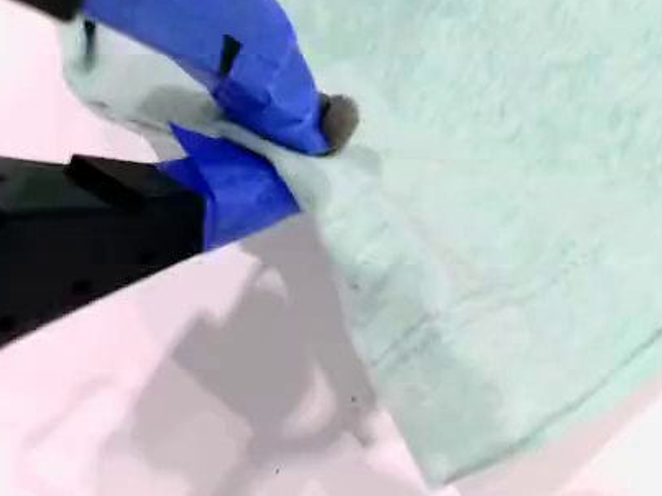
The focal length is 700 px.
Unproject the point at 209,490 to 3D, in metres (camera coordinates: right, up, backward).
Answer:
(-0.022, -0.048, -0.137)

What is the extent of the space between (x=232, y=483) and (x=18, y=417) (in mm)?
56

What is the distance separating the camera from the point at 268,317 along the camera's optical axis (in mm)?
137

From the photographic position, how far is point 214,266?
0.476 feet

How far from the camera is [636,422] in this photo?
0.341 ft

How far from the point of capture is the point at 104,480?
0.15 m

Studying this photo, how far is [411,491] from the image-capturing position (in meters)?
0.12

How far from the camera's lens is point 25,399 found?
0.533 feet

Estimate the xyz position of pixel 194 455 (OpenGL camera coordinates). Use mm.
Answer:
(-25, -42, -140)

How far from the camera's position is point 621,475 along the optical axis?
105 mm

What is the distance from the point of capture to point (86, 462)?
15.2 centimetres

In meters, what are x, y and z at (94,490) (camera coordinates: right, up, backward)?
(-0.045, -0.052, -0.150)

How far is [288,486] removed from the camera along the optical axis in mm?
130
